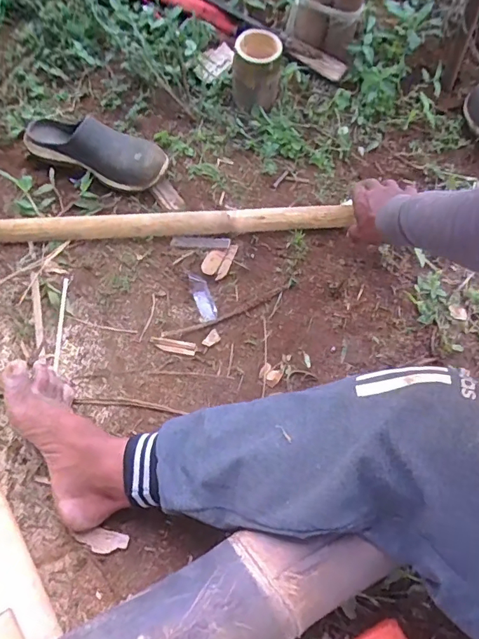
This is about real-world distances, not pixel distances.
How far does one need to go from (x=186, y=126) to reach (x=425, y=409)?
69.6 centimetres

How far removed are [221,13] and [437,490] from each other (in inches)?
38.12

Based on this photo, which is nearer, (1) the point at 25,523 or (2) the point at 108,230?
(1) the point at 25,523

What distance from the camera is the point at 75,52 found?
0.939 meters

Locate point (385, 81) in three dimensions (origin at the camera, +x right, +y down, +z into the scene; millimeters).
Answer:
(271, -443, 862)

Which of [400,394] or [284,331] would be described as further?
[284,331]

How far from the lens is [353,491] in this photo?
0.405 m

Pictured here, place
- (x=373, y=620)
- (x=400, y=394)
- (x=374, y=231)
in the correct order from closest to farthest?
(x=400, y=394), (x=373, y=620), (x=374, y=231)

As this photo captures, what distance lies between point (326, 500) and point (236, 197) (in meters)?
0.554

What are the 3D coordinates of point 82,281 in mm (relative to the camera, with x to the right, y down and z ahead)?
(-246, -59, 726)

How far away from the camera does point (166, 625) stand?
386mm

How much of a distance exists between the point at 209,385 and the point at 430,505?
1.075 ft

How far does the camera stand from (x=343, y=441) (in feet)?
1.387

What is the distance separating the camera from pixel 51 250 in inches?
29.39

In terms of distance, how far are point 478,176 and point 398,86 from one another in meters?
0.238

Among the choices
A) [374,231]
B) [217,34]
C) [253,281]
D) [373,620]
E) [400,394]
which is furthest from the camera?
[217,34]

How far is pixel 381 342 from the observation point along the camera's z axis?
2.200 ft

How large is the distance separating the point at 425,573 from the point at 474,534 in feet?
0.247

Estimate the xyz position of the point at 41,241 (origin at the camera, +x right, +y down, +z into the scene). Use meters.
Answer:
(-0.325, -0.128, 0.761)

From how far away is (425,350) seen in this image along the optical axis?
662 mm

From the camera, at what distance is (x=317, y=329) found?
2.252ft

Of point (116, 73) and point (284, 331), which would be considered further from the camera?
point (116, 73)

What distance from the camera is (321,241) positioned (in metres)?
0.757
